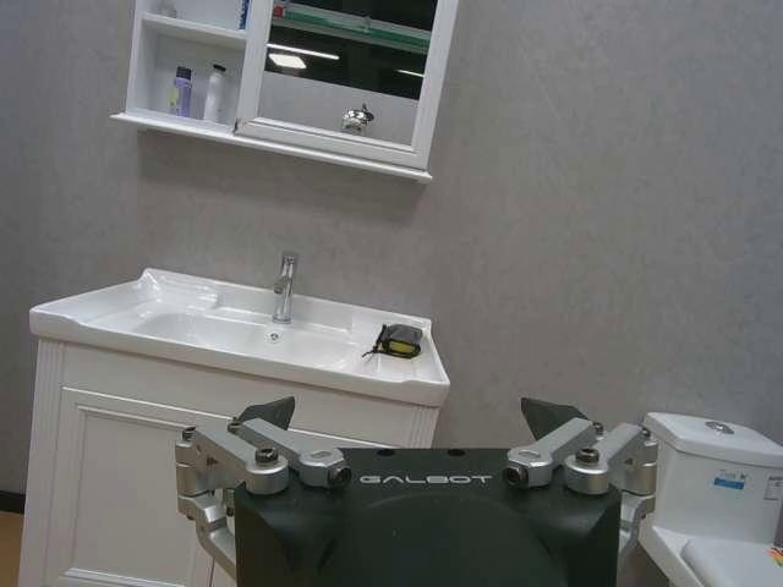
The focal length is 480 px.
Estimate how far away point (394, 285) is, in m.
1.34
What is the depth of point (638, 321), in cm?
135.3
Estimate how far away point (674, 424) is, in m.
1.31
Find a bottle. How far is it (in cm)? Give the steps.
Pixel: (213, 109)
Edge pixels: (211, 121), (219, 65)
Size in pixels = sqrt((219 - 211)^2 + (121 - 65)^2) = 57 px
Real size: about 14.2 cm
Depth = focal length * real size / size in pixels = 480 * 14.2 / 57 = 119.6 cm
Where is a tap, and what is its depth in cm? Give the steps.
Pixel: (284, 286)
Edge pixels: (279, 323), (288, 253)
Size in pixels = sqrt((288 - 279)^2 + (323 - 253)^2) = 71 px
Real size: about 19.1 cm
Depth = focal length * real size / size in pixels = 480 * 19.1 / 71 = 129.1 cm
